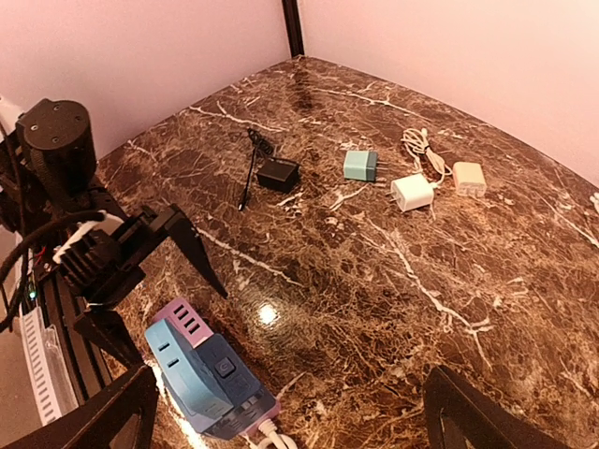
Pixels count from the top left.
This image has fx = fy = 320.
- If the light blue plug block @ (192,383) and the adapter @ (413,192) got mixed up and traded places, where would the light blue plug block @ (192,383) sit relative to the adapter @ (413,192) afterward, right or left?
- Right
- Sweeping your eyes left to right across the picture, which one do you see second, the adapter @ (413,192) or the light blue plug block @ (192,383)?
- The adapter
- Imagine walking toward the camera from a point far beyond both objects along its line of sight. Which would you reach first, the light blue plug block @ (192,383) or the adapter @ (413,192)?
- The adapter
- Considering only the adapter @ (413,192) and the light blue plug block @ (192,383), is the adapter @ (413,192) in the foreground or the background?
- The background
